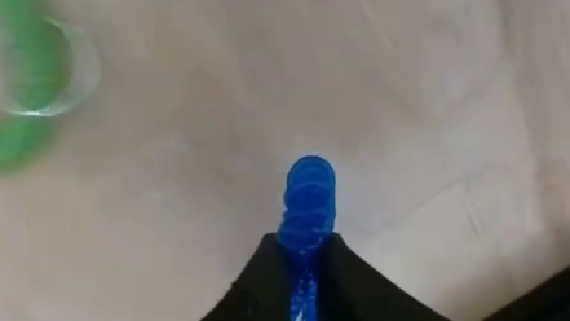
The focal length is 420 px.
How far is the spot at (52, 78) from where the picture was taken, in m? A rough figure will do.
Around 0.10 m
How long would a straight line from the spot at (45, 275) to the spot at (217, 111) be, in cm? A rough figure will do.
Around 7 cm
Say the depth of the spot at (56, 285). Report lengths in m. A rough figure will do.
Around 0.12 m
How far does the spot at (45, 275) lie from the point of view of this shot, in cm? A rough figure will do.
Around 12 cm
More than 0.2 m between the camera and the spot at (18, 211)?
No
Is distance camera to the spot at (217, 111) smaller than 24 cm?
Yes
